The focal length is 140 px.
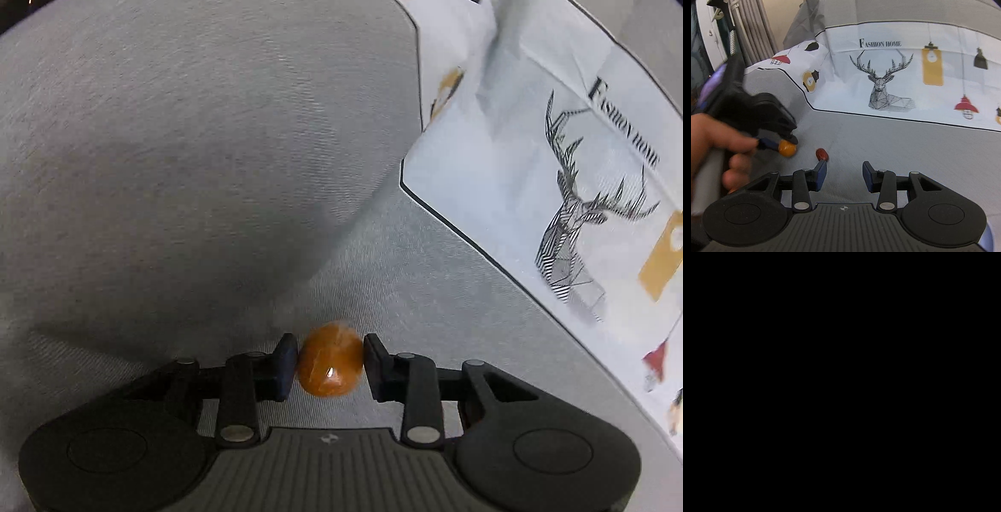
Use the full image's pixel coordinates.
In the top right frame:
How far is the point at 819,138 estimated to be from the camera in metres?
0.322

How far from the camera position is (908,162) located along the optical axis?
0.235 metres

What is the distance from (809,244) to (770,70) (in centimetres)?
37.1

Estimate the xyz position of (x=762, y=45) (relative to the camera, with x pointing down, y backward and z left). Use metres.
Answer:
(-0.500, -0.652, 0.490)

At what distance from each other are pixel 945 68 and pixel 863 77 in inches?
9.83

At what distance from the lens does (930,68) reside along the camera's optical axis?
325mm

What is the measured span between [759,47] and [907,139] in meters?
0.879

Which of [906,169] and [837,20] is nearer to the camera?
[906,169]

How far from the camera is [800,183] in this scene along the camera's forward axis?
0.252ft

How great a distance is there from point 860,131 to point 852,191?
0.138 m

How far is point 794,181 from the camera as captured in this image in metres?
0.079

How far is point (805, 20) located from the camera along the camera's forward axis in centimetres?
47.2

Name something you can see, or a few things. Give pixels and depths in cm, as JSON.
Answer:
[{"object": "grey cloth", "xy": [904, 147], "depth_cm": 26.0}, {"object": "small dark red fruit", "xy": [822, 154], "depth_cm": 26.6}]

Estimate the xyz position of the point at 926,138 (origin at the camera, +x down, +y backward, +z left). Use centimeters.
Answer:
(1.9, -26.1, -16.6)

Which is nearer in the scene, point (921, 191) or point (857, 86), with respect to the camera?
point (921, 191)

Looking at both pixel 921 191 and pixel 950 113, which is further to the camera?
pixel 950 113

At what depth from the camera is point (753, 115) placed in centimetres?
15.3

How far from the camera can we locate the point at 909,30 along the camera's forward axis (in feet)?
1.030
